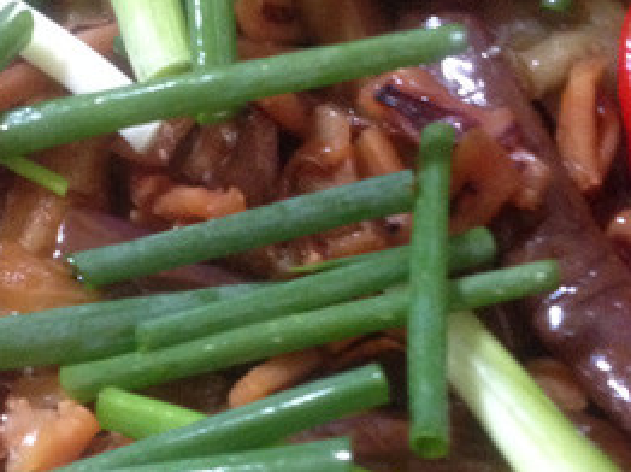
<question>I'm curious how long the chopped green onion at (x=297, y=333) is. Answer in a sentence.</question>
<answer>From one end to the other, the chopped green onion at (x=297, y=333) is roughly 5.1 centimetres.</answer>
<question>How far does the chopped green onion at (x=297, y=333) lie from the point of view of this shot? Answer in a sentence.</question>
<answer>In camera coordinates, the chopped green onion at (x=297, y=333) has a depth of 20.1 centimetres.</answer>
